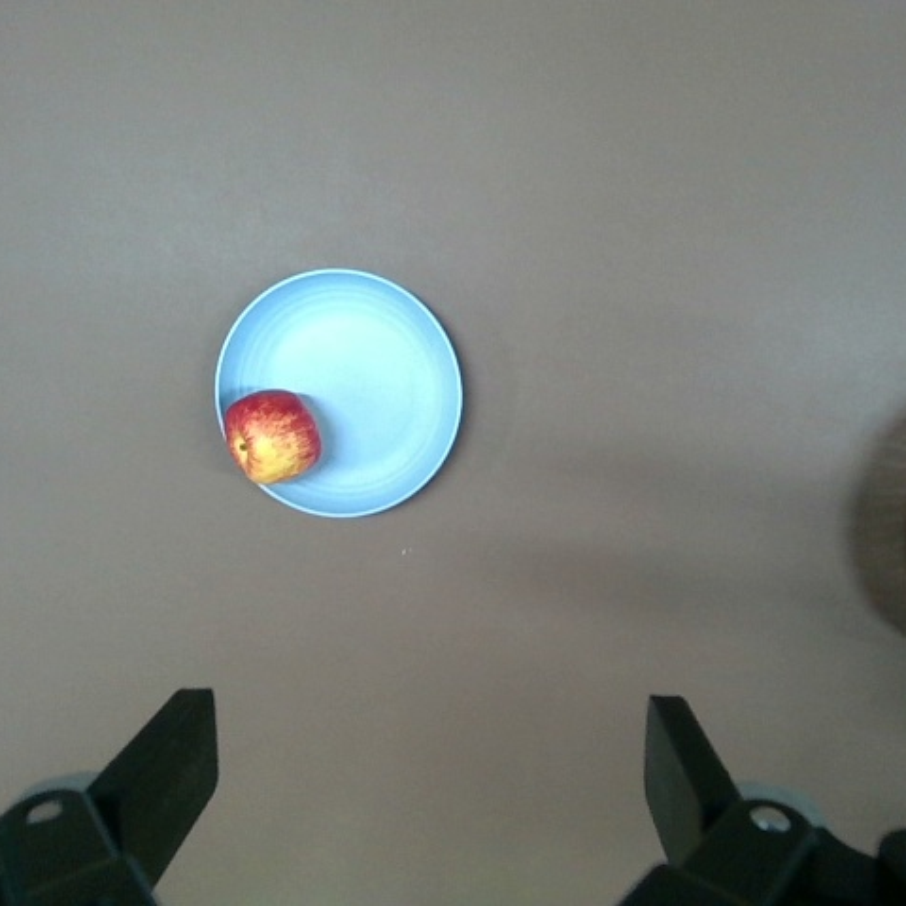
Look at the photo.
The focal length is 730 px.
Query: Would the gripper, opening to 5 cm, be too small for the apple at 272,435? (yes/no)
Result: yes
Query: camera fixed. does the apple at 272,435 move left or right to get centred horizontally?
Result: right
